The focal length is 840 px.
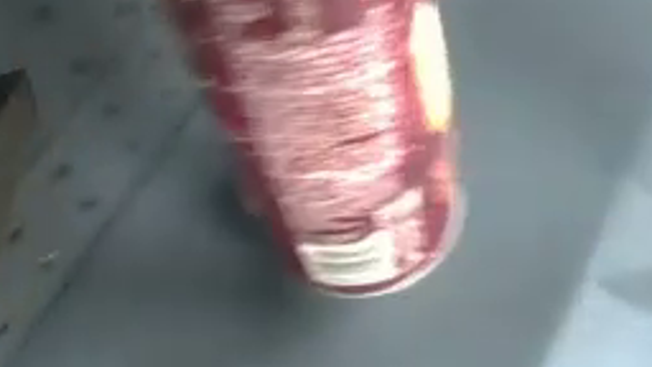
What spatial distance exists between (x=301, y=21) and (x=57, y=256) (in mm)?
155

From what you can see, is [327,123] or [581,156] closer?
[327,123]

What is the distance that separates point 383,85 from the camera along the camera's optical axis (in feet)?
0.58

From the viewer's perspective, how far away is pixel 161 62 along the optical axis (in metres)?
0.28

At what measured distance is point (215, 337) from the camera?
27.3cm

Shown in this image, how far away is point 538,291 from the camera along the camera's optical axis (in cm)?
27.1

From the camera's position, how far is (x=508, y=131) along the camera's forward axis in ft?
0.98

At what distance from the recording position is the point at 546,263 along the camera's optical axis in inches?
10.83

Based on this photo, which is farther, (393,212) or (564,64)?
(564,64)

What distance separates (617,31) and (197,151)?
0.531 ft

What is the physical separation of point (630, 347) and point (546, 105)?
89 millimetres

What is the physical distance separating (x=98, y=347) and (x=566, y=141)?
17.4 centimetres

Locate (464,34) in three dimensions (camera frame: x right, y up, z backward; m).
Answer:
(0.053, 0.057, -0.320)

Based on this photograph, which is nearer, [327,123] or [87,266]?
[327,123]

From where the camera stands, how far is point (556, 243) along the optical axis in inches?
10.94

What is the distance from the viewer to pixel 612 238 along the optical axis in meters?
0.28

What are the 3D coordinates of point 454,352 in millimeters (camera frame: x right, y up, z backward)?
(40, -52, -265)

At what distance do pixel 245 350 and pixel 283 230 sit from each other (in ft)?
0.20

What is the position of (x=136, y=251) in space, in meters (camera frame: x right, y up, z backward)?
(-0.066, -0.023, -0.289)

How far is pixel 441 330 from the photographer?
0.27 meters

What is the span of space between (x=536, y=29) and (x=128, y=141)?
0.514 ft
